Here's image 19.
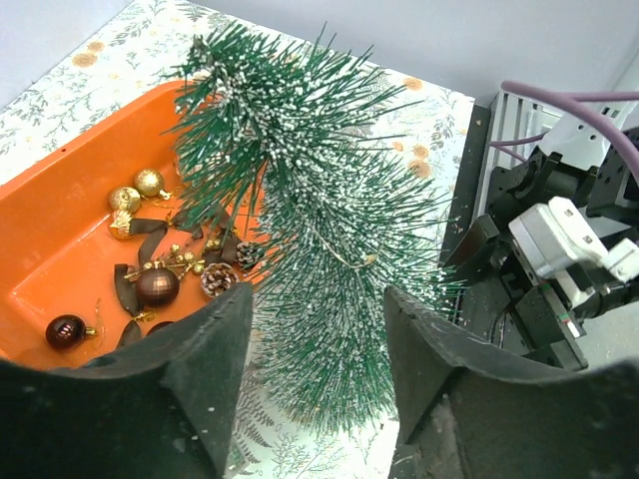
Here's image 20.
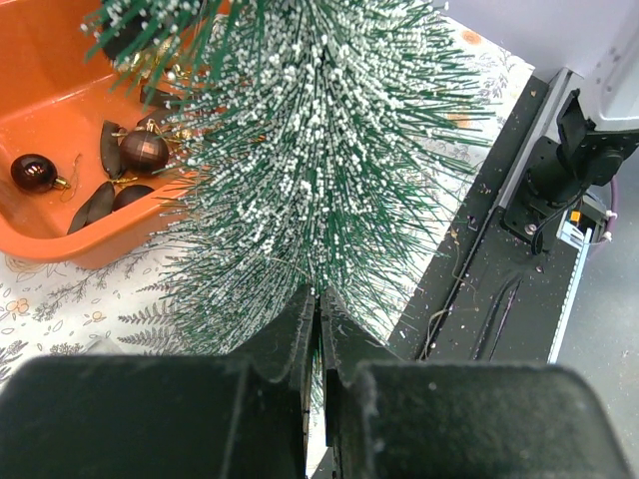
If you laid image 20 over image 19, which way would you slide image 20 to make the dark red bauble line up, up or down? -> down
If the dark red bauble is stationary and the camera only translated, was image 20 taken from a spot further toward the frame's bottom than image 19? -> yes
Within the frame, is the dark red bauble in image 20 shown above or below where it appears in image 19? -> above
